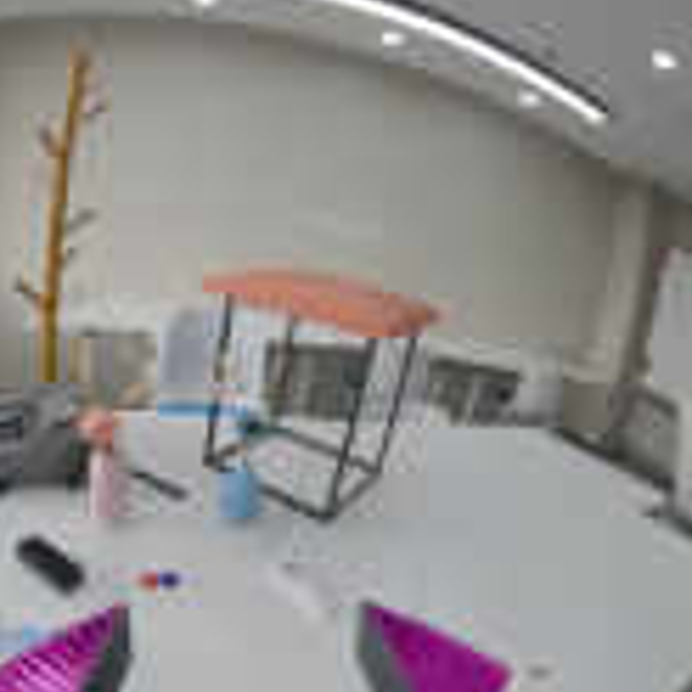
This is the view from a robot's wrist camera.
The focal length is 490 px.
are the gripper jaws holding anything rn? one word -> No
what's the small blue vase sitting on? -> The blue vase is sitting on the white table in front.
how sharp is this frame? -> It's pretty blurry and low-res, with soft edges throughout.
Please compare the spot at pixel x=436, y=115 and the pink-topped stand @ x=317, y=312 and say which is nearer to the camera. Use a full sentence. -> Comparing the spot at pixel x=436, y=115 with the pink-topped stand @ x=317, y=312, the nearer to the camera is the pink-topped stand @ x=317, y=312.
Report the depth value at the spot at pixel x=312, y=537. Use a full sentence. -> From the lens, the spot at pixel x=312, y=537 is about 95 cm away.
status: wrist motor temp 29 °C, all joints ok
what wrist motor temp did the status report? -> The status reported a wrist motor temp of 29 °C.
